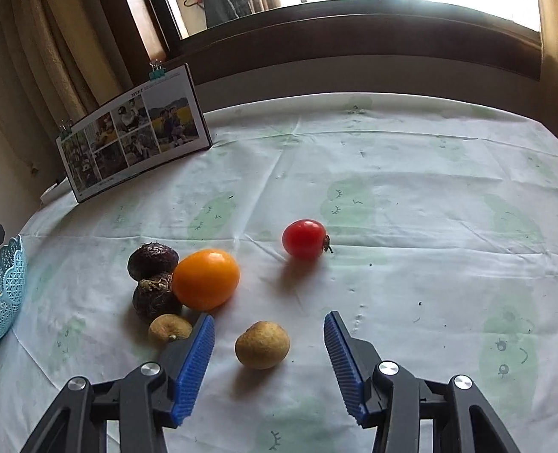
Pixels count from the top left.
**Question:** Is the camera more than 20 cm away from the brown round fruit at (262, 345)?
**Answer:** No

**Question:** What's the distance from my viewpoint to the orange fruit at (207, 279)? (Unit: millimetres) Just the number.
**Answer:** 150

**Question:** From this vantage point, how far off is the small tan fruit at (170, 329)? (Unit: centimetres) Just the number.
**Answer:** 13.5

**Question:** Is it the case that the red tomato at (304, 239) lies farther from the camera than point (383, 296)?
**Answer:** Yes

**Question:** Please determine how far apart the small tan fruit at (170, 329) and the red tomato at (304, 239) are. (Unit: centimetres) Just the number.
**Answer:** 9.9

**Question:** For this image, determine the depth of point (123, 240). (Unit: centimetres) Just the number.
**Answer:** 25.5

